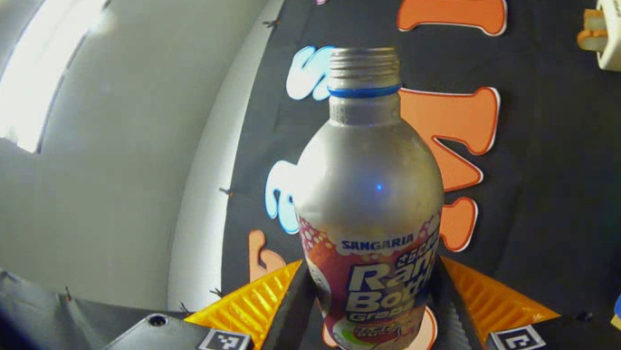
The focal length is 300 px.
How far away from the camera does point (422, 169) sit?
9.3 centimetres

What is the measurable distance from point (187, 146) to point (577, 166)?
1580mm

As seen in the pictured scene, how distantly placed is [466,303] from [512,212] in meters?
0.46

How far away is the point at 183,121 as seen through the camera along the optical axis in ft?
4.56

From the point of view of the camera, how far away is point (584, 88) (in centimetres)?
33.0

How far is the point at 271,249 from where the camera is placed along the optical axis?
2.926 ft

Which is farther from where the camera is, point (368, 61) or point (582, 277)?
point (582, 277)

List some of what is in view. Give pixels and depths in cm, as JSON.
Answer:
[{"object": "bottle", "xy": [367, 205], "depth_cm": 8.9}]

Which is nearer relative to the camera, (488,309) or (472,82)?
(488,309)

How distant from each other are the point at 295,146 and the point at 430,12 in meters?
0.56

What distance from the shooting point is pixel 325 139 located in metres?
0.10

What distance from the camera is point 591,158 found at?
0.34 meters

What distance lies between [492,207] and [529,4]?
0.49 meters

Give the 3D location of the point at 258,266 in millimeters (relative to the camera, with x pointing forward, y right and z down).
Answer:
(937, -186, 352)

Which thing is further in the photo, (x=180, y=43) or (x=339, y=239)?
(x=180, y=43)

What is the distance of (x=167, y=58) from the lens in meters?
1.22

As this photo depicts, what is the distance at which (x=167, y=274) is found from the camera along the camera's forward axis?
147.9 centimetres

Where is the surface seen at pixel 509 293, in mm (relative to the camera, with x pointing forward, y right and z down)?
(86, 73, 57)
